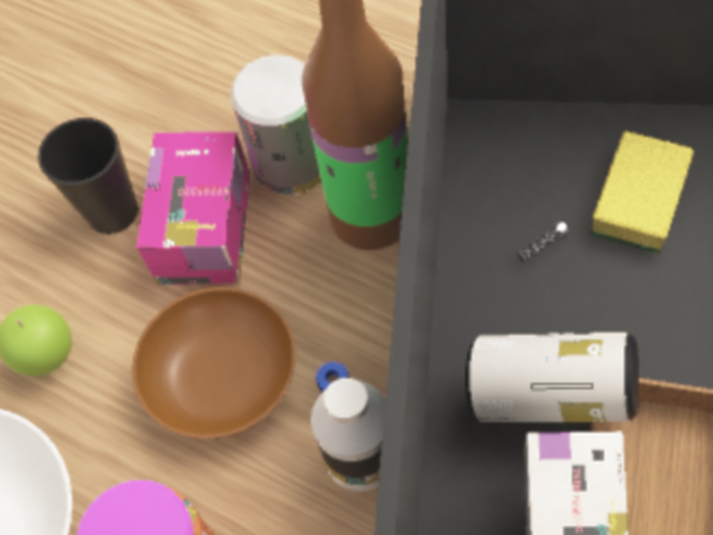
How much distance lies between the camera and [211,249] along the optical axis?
2.803ft

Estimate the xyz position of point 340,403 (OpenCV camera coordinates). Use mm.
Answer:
(-11, 95, 707)

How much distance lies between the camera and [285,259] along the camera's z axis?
91.4 cm

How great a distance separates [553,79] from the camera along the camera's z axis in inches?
37.14

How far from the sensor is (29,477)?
819 mm

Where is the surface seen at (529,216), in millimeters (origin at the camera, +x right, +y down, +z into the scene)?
(154, -45, 910)

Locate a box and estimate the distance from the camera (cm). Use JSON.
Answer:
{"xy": [194, 209], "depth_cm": 87.1}

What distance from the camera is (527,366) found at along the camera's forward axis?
2.424 ft

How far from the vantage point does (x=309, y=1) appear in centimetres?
106.4

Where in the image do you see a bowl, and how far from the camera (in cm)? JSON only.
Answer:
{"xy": [214, 362], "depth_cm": 86.5}

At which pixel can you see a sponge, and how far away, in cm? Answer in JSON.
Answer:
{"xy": [642, 192], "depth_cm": 87.8}

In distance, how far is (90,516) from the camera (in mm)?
693

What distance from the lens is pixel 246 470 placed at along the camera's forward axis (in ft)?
2.68
